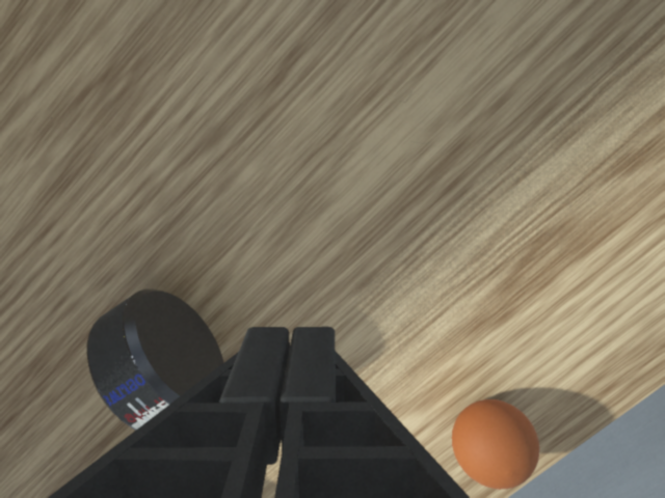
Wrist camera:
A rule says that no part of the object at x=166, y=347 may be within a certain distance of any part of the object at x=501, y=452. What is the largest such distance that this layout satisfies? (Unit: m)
0.159 m

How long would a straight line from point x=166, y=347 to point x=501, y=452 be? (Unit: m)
0.215 m

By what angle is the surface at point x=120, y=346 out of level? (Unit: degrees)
39°

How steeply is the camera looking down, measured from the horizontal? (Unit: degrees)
73°

